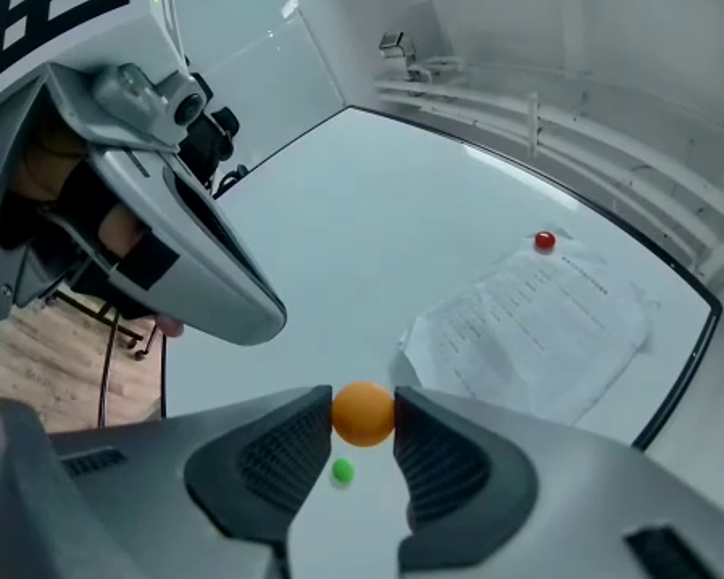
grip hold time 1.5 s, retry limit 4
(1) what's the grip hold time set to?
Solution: The grip hold time is 1.5 s.
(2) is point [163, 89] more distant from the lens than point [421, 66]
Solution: Nope.
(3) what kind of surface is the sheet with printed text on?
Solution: It's on a smooth, pale board with a dark edge.
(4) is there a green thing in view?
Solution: Yes, a small green one.
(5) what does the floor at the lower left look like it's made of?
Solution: It looks like wood or wood-effect planks.
